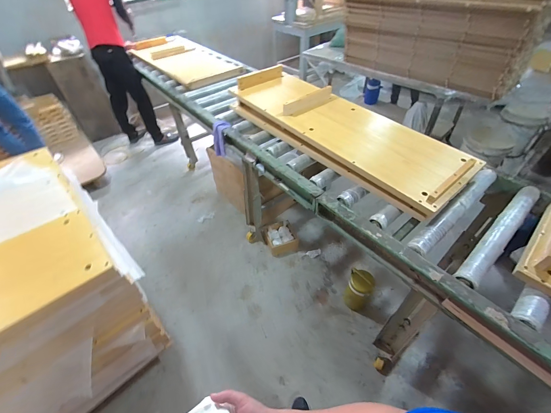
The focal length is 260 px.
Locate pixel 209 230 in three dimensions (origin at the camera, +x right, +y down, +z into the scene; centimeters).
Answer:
(-47.1, 17.0, 184.8)

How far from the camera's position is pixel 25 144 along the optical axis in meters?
2.055

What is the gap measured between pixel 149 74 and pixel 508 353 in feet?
8.093

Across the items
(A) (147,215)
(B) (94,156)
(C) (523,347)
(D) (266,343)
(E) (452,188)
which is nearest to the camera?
(C) (523,347)

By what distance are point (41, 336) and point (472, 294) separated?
1299 millimetres

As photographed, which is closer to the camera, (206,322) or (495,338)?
(495,338)

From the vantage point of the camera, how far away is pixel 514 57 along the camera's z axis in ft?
4.091

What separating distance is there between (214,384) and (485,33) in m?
2.104

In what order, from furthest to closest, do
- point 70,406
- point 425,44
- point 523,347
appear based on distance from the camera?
point 425,44 → point 70,406 → point 523,347

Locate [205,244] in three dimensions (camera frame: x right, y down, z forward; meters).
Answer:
(-0.479, 0.258, 1.780)

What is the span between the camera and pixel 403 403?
3.672ft

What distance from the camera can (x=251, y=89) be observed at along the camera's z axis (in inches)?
55.82

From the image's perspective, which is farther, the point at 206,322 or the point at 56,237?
the point at 206,322

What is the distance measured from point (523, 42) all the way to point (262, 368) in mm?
1929

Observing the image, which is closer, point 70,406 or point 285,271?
point 70,406

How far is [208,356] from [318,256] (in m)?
0.831

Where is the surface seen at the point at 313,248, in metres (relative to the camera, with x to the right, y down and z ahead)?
(0.253, 0.280, 1.730)

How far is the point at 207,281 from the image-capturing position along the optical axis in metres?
1.586

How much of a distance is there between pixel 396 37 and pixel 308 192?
1.330 m

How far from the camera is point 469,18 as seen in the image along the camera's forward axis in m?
1.280

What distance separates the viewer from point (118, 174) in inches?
89.28

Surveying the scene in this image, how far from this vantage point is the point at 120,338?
3.508ft

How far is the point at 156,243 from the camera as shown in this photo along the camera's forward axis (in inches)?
70.15
